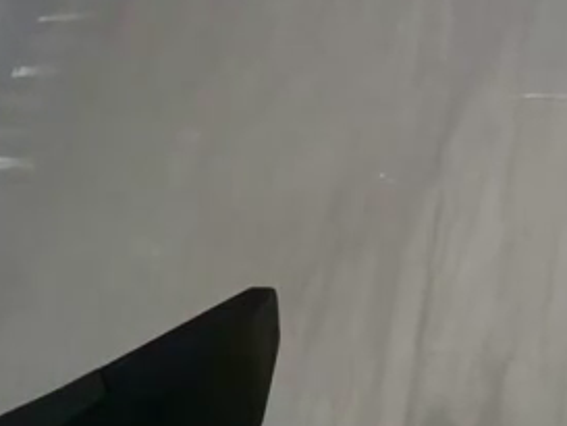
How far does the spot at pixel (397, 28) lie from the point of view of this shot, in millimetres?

approximately 194 millimetres

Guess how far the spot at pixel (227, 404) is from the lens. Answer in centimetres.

approximately 9.1 centimetres

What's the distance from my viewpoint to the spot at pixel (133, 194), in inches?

approximately 8.3 inches

